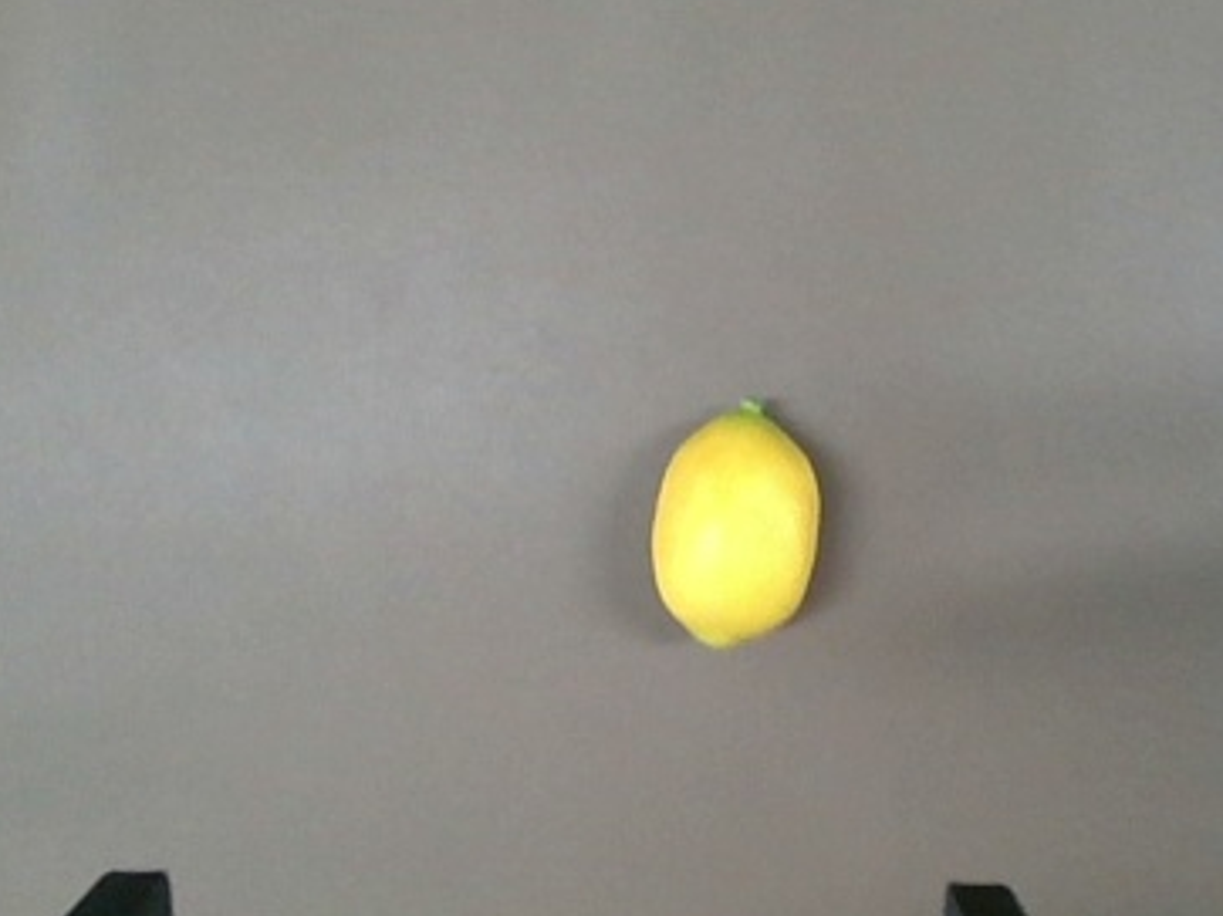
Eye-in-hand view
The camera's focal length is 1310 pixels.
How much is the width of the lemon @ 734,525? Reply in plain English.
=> Around 6.4 cm across.
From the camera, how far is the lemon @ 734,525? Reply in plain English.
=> Depth: 48.3 cm.
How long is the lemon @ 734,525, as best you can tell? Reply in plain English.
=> 9.0 cm or so.
